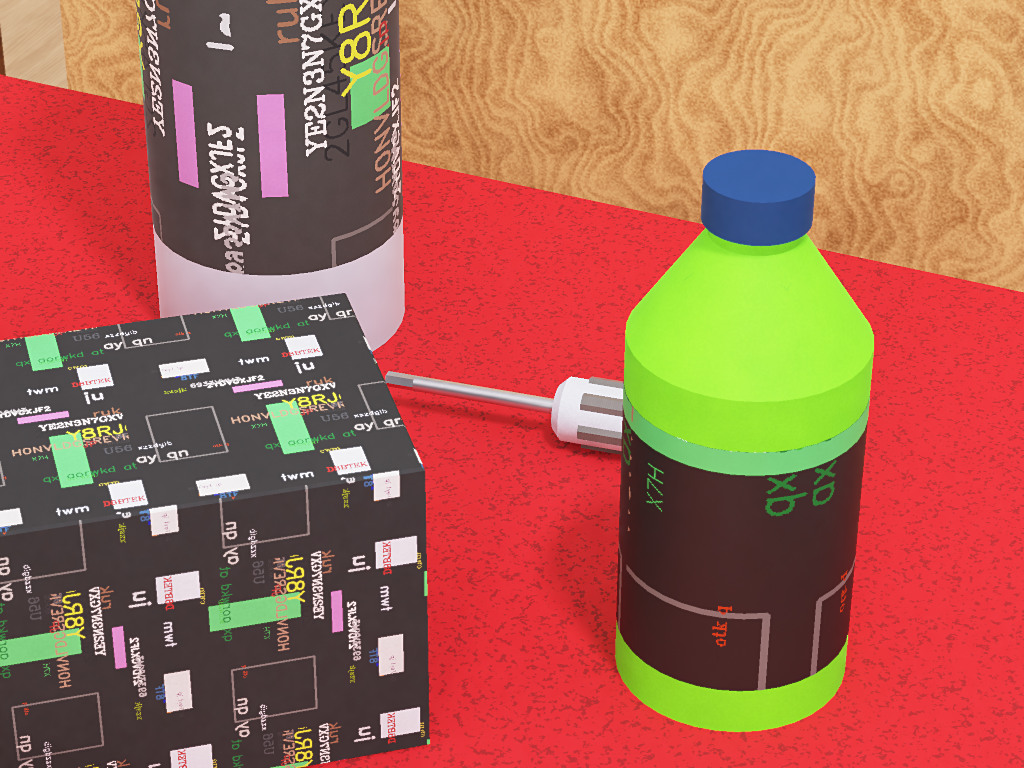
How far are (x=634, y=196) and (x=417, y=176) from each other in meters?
0.23

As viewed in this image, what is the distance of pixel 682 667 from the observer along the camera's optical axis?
0.76 metres

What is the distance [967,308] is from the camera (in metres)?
0.97

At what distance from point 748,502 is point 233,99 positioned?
0.25 metres

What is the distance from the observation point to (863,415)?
0.74m

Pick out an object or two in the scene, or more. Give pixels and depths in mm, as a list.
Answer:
- bottle [742,462]: 720 mm

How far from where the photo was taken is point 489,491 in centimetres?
87.2

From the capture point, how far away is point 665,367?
28.30 inches

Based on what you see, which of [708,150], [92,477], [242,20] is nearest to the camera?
[92,477]

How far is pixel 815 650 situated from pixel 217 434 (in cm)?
18.2

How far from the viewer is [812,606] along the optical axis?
75.4cm

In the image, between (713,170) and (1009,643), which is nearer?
(713,170)

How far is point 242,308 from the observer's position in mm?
782

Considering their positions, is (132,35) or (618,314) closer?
(618,314)

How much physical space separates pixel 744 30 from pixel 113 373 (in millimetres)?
512

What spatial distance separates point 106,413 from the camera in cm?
73.5

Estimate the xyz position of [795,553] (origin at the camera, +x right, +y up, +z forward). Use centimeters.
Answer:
(7.8, -4.7, 74.0)

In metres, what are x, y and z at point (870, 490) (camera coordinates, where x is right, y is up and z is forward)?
(0.117, -0.035, 0.873)
